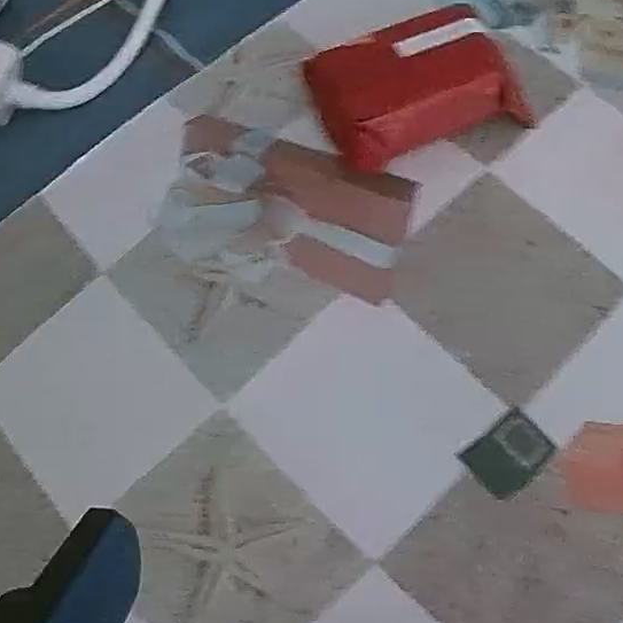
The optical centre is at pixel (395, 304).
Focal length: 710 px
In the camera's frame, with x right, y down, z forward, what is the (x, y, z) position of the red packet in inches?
(0.2, -3.2, 9.0)

